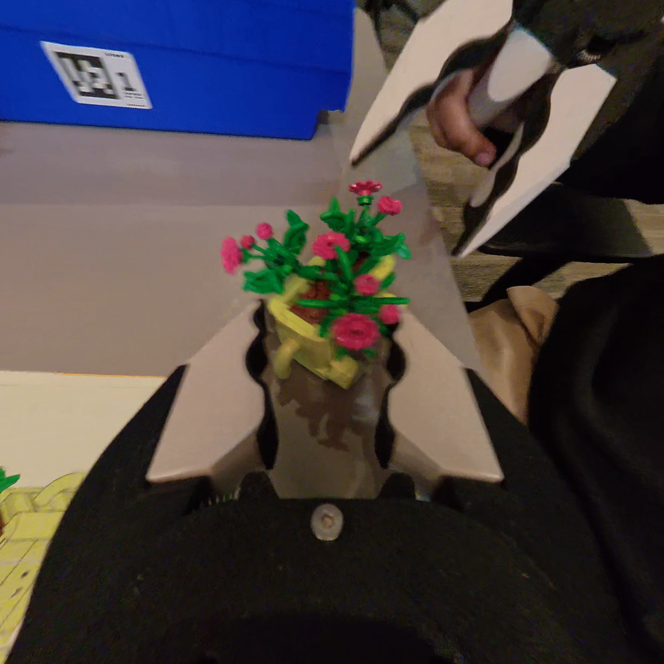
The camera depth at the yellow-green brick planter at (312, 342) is 0.122 metres.
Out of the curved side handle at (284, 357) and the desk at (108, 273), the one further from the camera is the desk.
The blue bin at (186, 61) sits 0.161 metres from the camera.
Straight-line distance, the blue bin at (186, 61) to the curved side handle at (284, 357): 0.181 metres.
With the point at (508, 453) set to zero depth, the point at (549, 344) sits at 0.185 metres.
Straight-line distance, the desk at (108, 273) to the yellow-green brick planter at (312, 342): 0.128 metres.
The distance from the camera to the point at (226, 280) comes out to 0.170 metres.
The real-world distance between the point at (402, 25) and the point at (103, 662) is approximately 2.531 metres.
